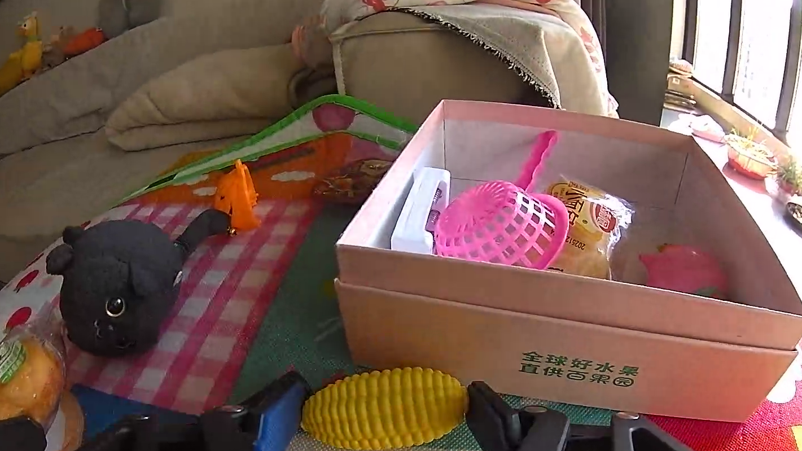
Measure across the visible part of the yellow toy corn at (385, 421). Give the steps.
True span ≈ 2.6 cm
Opposite edges: (380, 371), (388, 450)
Apparent span = √((388 − 380)² + (450 − 371)²) = 79 px
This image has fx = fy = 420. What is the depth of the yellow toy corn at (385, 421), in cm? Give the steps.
Depth = focal length × true span / apparent span = 420 × 2.6 / 79 = 13.8 cm
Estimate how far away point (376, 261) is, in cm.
15.1
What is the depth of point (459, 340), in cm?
16.0
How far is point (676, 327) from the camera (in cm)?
12.4
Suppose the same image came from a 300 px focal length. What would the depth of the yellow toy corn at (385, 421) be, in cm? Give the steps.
Depth = focal length × true span / apparent span = 300 × 2.6 / 79 = 9.9 cm
